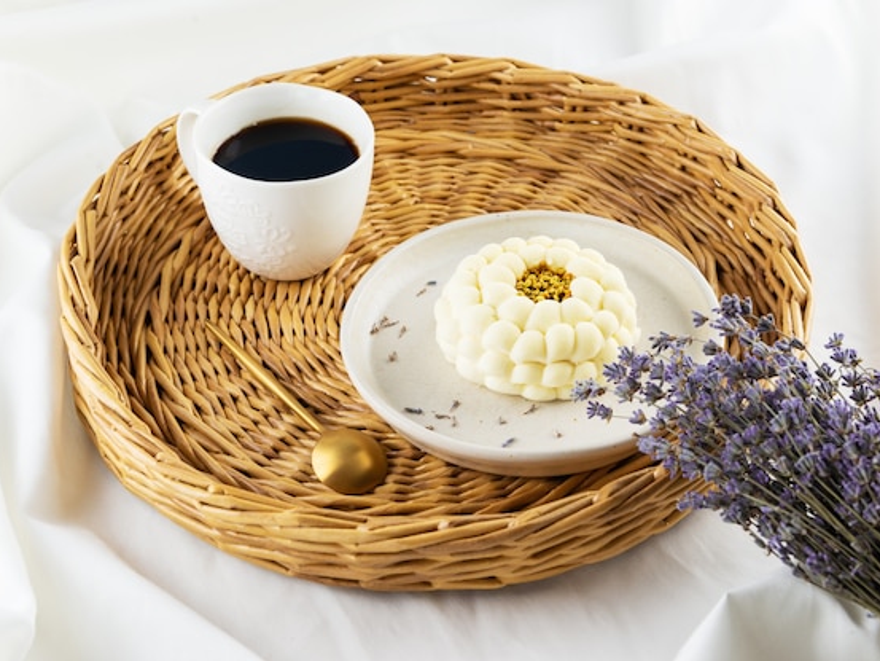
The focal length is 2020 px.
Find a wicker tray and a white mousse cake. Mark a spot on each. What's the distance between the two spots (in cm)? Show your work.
Wicker tray: at (295, 330), depth ≈ 104.2 cm
White mousse cake: at (535, 317), depth ≈ 96.7 cm
Gap in the image plane ≈ 12.3 cm
Depth gap = 104.2 − 96.7 = 7.5 cm
Distance = √(gap in the image plane² + depth gap²) = √(12.3² + 7.5²) = 14.4 cm
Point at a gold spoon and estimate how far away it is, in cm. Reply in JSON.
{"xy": [331, 446], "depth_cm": 95.4}
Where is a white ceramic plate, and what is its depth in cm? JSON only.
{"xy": [481, 411], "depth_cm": 97.4}
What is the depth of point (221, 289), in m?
1.069
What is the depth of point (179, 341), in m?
1.030
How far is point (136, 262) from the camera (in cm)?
106.8
